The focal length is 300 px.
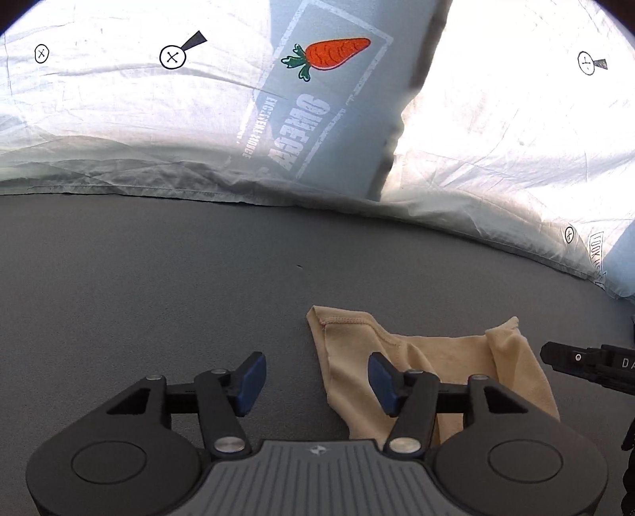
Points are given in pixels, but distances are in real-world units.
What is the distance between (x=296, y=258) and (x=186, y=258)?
9.6 centimetres

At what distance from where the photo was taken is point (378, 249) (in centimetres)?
28.7

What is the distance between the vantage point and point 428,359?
21.5cm

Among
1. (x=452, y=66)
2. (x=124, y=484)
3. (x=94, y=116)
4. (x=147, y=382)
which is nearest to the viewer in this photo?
(x=124, y=484)

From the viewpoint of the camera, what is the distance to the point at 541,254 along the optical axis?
0.351 meters

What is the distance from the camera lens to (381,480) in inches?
1.95

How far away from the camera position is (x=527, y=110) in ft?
0.656

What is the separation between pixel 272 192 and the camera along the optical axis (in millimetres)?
290

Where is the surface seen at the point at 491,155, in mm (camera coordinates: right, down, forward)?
(187, -143, 253)

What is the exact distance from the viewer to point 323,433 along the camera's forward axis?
0.170m

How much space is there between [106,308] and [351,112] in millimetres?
264

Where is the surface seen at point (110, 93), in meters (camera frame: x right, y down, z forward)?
(-0.214, -0.203, 0.200)

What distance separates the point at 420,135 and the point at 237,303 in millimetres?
225

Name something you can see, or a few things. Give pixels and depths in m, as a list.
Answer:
- orange carrot [333,54]: 0.189 m
- dark grey bed [159,278]: 0.215 m

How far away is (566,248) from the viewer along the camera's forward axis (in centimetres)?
35.6

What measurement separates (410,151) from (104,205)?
32.8cm

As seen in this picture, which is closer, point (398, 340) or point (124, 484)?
point (124, 484)

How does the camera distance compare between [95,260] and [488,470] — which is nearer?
[488,470]
